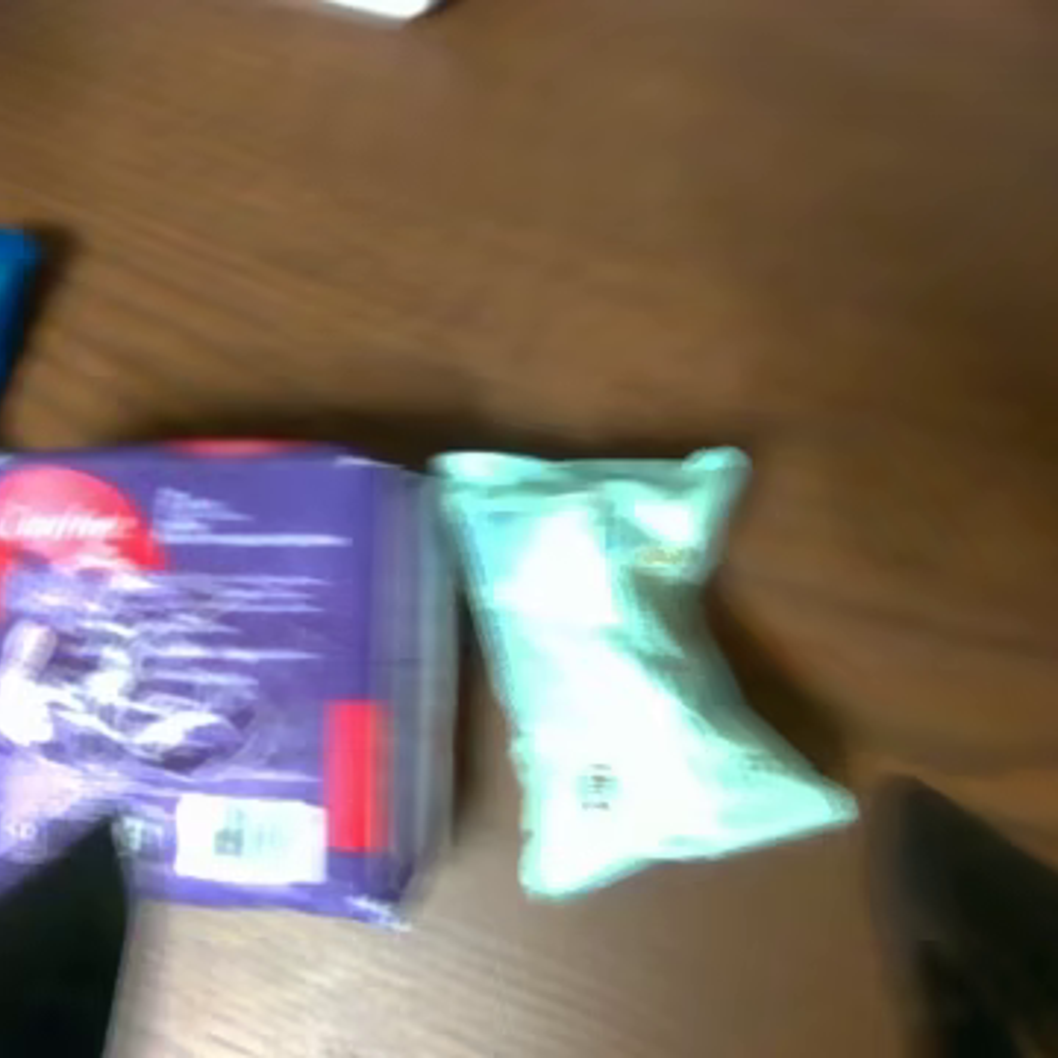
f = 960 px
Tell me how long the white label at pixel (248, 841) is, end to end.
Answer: about 0.038 m
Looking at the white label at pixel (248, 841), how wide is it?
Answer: about 0.021 m
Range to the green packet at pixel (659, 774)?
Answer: about 0.242 m
